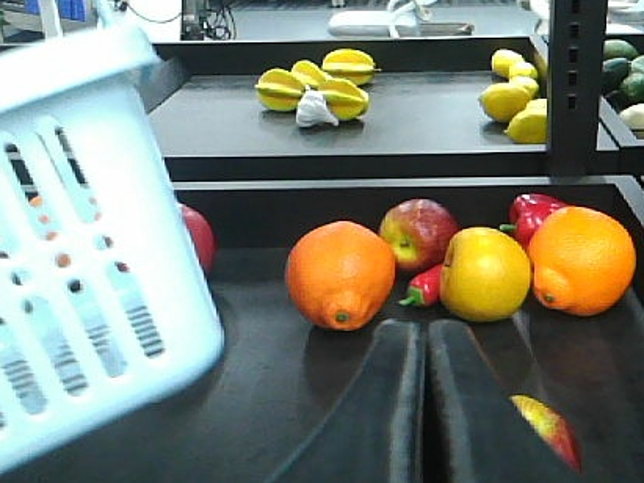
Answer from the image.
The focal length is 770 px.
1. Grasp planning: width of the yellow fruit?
about 7.8 centimetres
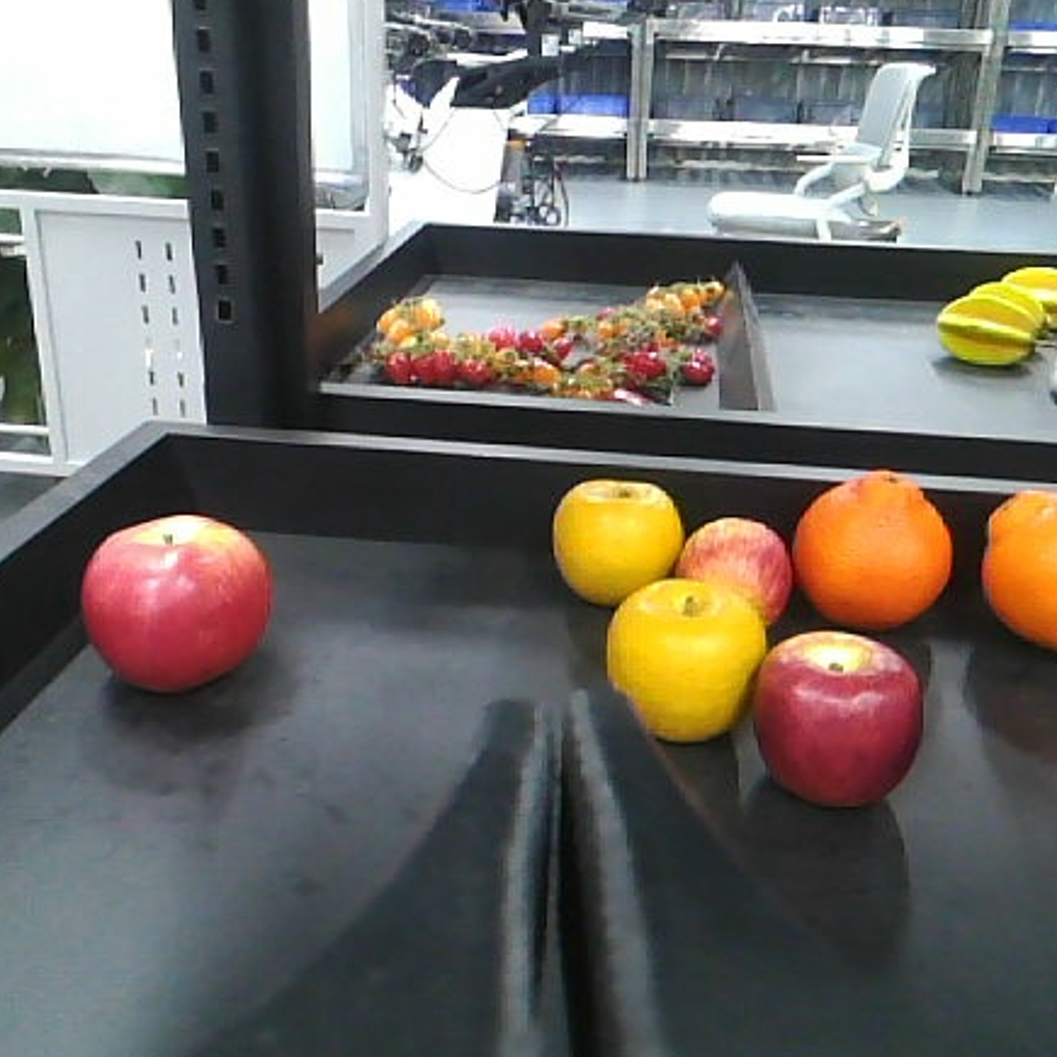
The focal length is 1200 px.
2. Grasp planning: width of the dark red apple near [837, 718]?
about 7.7 centimetres
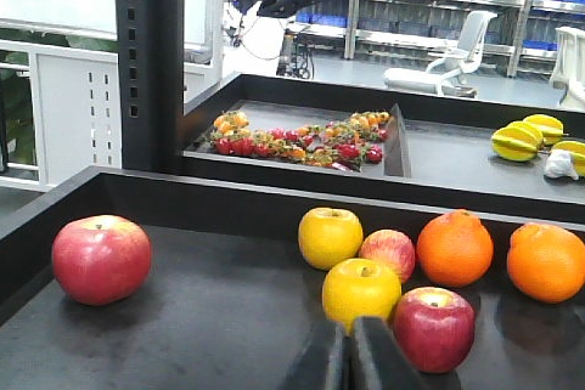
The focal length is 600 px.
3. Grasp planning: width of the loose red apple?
about 7.8 centimetres
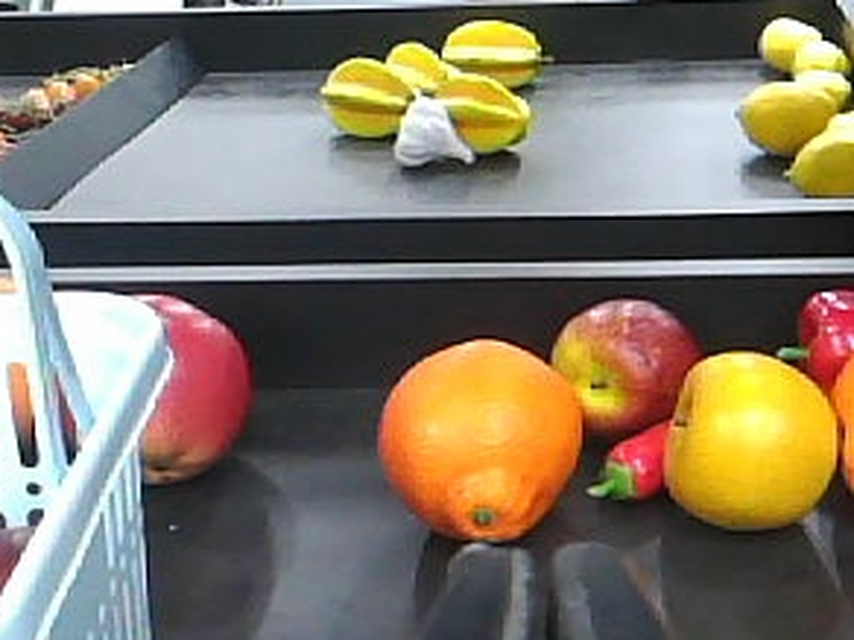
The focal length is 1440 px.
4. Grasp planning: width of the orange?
about 9.2 centimetres
